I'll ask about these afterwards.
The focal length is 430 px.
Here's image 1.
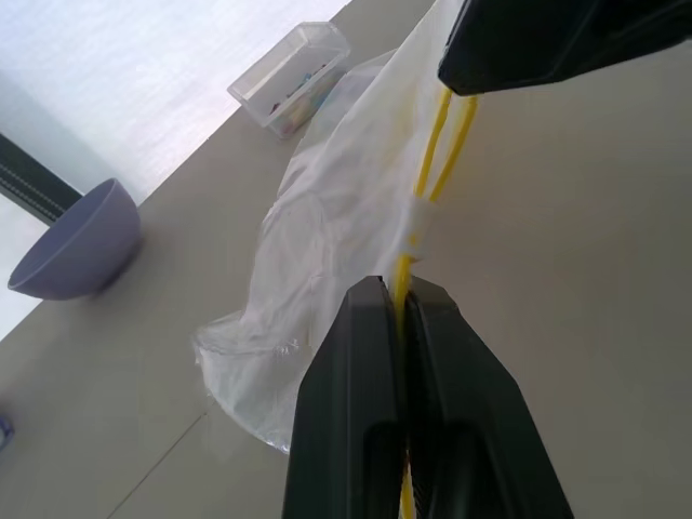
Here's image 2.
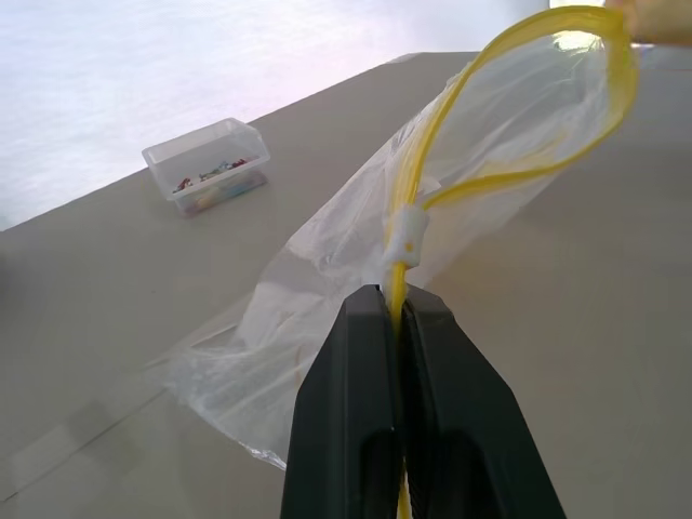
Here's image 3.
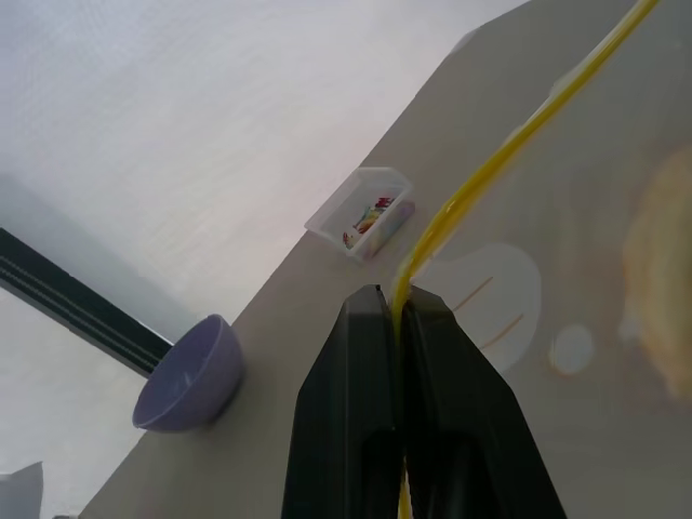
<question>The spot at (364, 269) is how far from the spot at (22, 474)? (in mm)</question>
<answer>328</answer>
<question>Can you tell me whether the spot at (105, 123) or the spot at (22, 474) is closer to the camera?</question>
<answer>spot at (22, 474)</answer>
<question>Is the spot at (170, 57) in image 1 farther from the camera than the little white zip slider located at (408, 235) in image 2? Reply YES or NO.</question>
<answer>YES</answer>
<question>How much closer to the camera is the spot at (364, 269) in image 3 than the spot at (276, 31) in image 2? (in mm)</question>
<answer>374</answer>
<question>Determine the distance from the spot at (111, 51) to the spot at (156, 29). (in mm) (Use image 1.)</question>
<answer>76</answer>
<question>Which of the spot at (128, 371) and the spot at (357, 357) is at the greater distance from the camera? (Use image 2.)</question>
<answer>spot at (128, 371)</answer>
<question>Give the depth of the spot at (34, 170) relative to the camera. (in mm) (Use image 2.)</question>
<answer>645</answer>
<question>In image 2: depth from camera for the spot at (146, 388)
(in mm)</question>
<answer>231</answer>
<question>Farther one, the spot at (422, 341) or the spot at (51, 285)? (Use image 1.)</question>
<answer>spot at (51, 285)</answer>
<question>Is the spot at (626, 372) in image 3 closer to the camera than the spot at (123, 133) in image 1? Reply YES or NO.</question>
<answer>YES</answer>
